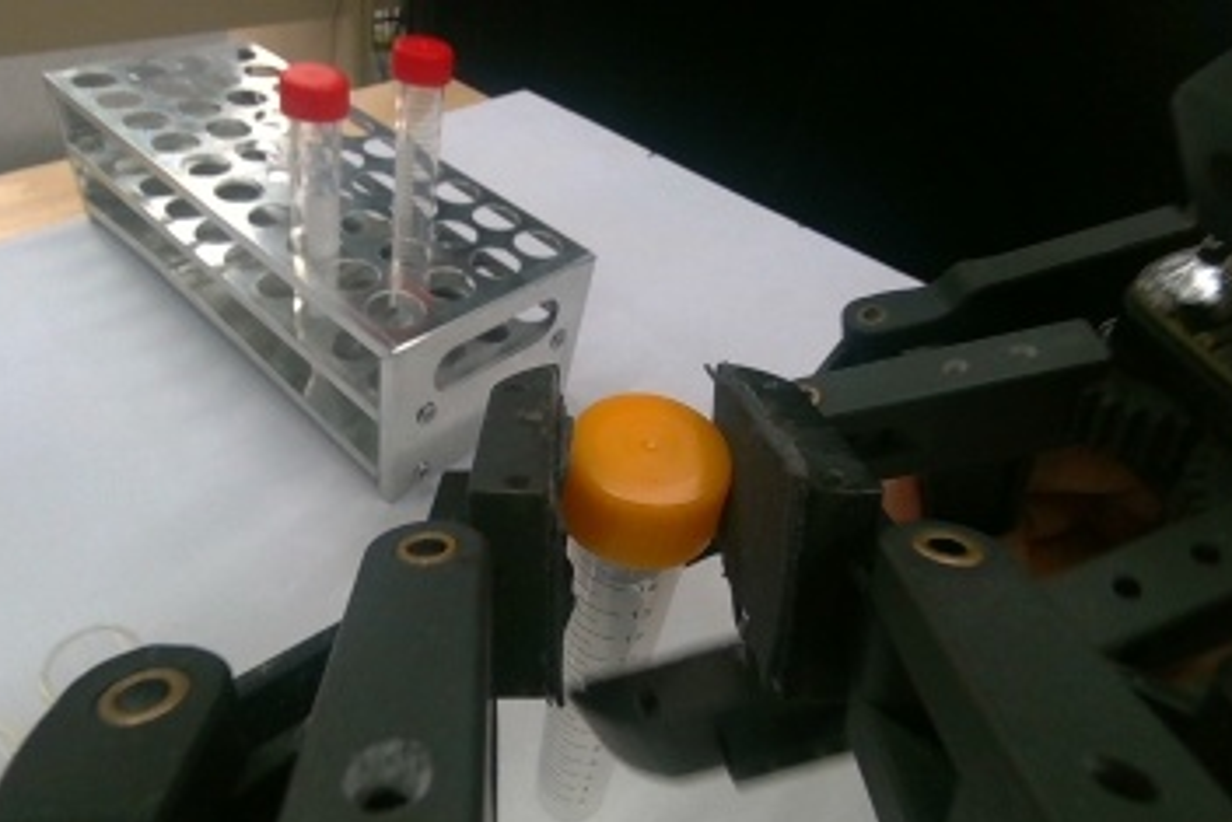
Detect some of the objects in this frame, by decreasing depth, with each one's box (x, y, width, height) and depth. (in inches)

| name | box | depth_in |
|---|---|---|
| metal test tube rack | [46, 45, 549, 455] | 12.0 |
| red-capped test tube | [392, 35, 63, 248] | 10.3 |
| clear rubber ring | [38, 626, 102, 77] | 9.0 |
| red-capped test tube | [280, 63, 70, 252] | 8.9 |

